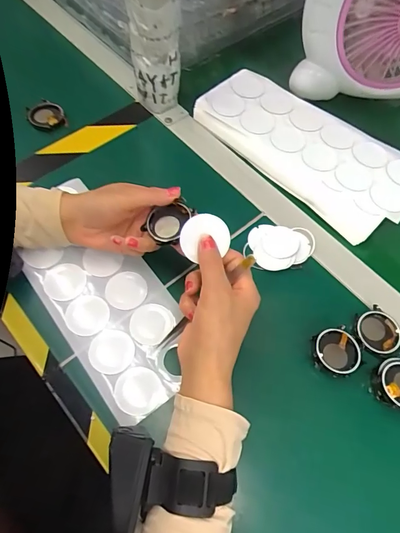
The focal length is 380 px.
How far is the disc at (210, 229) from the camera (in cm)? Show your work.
Endpoints: (179, 238), (230, 238)
Actual size: about 4.5 cm
Size in pixels = 230 - 179 = 51 px
Depth = focal length * actual size / size in pixels = 380 * 4.5 / 51 = 33.5 cm
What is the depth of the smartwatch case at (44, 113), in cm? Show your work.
Endpoints: (26, 115), (65, 115)
Actual size: about 5.1 cm
Size in pixels = 65 - 26 = 39 px
Depth = focal length * actual size / size in pixels = 380 * 5.1 / 39 = 49.7 cm
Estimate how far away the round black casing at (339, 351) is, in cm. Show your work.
Endpoints: (312, 352), (361, 352)
Actual size: about 4.8 cm
Size in pixels = 361 - 312 = 49 px
Depth = focal length * actual size / size in pixels = 380 * 4.8 / 49 = 37.2 cm
